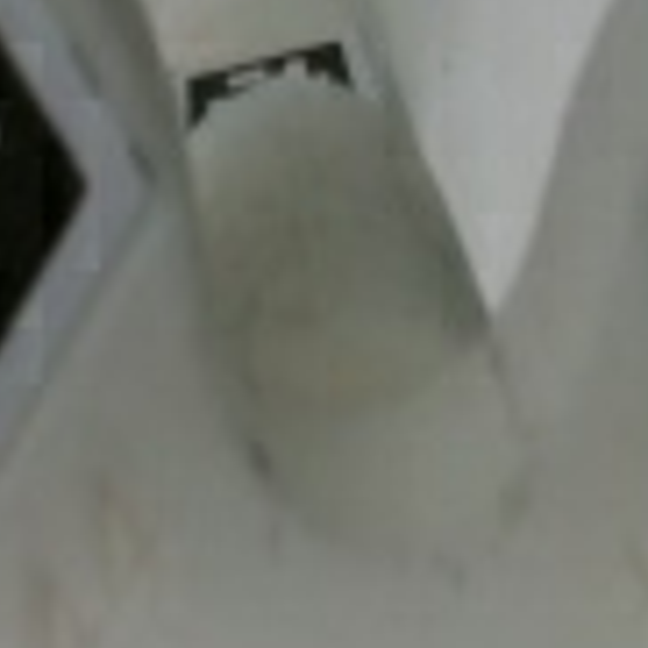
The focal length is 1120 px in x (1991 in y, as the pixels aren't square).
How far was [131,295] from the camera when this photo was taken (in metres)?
0.07

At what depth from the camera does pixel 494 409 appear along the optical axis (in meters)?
0.07

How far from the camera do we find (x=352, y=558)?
0.228ft

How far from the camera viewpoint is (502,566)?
0.07 metres

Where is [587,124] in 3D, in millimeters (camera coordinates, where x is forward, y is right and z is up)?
(70, 16, 7)

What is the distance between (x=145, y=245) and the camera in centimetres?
6.4

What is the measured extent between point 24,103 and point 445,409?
1.16 inches

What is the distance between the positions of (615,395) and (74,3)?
3.4cm

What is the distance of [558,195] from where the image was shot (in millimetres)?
71

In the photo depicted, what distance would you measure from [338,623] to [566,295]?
0.70 inches

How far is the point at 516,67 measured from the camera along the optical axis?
18.1cm

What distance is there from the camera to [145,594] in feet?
0.22

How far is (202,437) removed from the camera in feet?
0.22

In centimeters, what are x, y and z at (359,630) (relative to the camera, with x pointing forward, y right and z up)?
(7.1, 0.2, -1.1)

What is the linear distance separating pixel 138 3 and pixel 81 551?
0.02 metres

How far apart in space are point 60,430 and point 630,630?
35 mm

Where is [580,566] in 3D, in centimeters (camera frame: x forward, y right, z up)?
(7.1, 1.5, -0.8)
